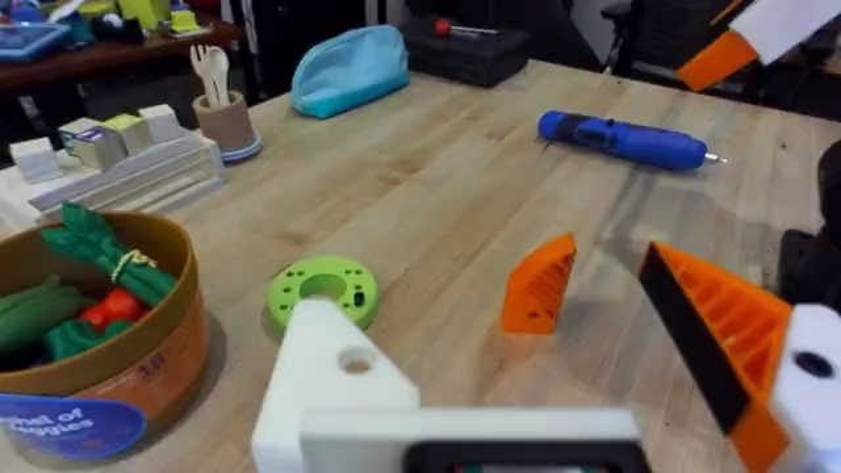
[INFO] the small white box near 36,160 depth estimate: 436 millimeters
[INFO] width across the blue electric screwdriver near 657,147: 42 millimeters
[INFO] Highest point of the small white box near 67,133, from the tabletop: 82 millimeters
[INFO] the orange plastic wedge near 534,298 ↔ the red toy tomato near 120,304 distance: 281 millimeters
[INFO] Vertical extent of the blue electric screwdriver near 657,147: 40 millimeters
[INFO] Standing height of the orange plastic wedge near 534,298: 84 millimeters
